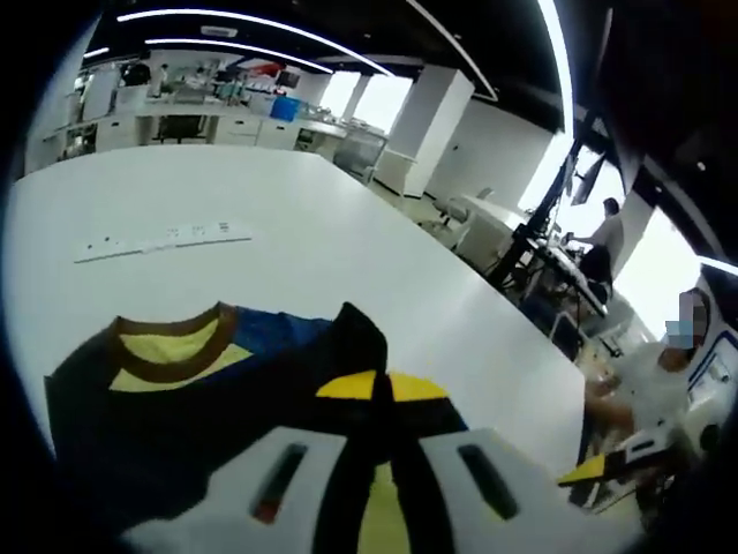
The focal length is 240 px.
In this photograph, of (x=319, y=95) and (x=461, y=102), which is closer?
(x=461, y=102)

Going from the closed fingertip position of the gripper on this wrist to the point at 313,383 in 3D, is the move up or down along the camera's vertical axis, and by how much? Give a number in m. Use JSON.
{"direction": "down", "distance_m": 0.039}

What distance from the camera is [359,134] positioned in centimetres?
236.7

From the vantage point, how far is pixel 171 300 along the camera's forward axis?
180 millimetres

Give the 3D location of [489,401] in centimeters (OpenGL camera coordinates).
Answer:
(13.6, -15.8, -24.7)

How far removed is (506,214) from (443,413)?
293.7cm

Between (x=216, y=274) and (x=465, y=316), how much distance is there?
0.368 m

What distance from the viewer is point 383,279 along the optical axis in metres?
0.372

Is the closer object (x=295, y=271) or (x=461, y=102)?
(x=295, y=271)

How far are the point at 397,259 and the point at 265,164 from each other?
1.590ft

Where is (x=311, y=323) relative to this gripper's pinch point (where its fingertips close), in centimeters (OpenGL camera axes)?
(-6.8, -0.3, -11.9)

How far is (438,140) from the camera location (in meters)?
3.880

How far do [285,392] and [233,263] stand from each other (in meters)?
0.183

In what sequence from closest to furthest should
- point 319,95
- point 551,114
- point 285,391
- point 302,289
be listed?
point 285,391 < point 302,289 < point 551,114 < point 319,95

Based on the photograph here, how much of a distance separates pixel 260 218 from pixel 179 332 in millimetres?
255

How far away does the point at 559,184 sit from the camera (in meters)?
0.517

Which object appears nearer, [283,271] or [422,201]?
[283,271]

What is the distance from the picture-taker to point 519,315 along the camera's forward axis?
477 mm

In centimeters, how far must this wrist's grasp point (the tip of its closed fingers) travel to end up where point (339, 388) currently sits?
2.9

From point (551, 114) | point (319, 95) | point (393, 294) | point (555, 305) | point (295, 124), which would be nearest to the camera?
point (393, 294)

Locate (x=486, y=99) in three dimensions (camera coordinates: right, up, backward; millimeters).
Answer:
(2234, 3602, -3788)

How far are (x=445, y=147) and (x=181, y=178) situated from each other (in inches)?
184.98

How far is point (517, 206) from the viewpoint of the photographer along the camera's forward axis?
3.965 m

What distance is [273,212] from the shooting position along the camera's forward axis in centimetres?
40.0

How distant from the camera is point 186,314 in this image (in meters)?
0.180

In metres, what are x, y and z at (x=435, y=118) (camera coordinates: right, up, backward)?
(0.953, 2.614, -3.470)

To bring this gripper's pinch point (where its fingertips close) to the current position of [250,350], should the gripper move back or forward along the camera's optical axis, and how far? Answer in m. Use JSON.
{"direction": "forward", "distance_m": 0.062}
